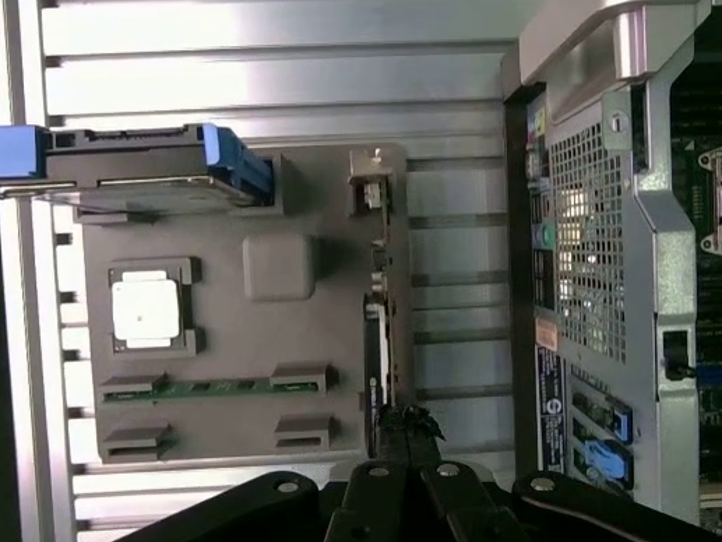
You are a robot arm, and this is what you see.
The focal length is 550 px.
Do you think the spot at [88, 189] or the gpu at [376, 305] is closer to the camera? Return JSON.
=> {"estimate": "spot at [88, 189]"}
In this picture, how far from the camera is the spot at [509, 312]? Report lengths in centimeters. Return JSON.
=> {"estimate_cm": 38}
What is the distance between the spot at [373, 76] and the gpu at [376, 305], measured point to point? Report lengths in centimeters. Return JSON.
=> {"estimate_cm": 17}
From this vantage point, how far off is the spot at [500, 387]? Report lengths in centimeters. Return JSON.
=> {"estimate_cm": 38}
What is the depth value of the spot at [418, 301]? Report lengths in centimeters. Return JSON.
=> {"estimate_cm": 38}
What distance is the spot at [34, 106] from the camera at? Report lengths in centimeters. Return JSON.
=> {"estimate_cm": 38}
